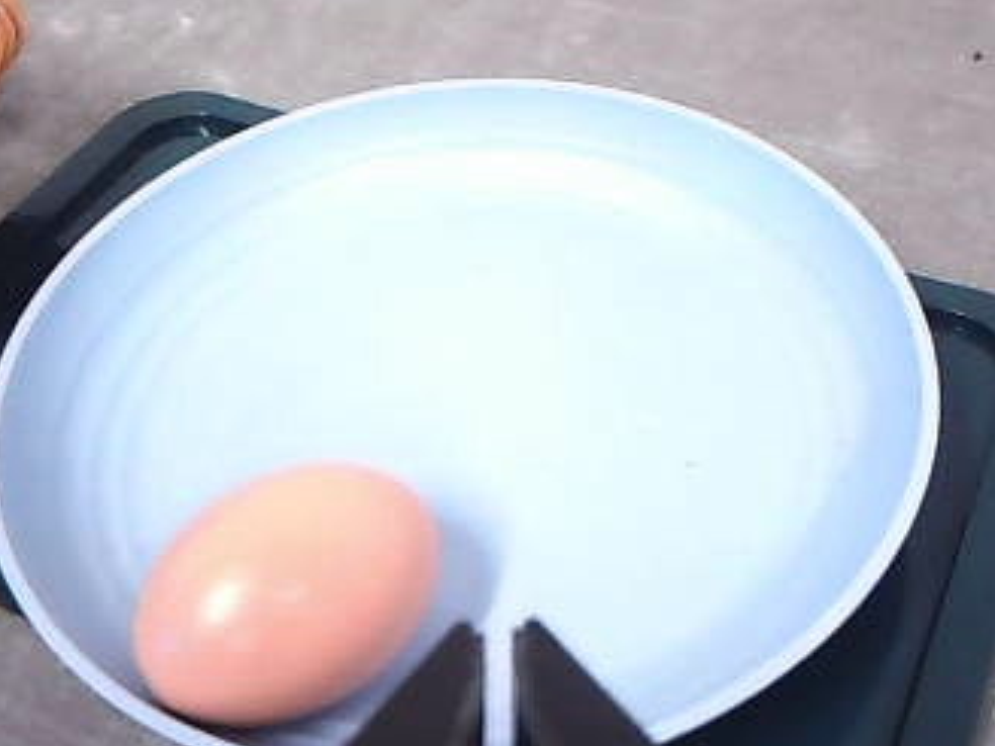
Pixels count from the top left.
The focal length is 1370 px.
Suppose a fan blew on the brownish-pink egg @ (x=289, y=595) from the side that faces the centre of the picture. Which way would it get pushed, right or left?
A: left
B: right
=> A: left
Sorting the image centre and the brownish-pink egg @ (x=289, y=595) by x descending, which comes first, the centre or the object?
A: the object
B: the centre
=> B: the centre
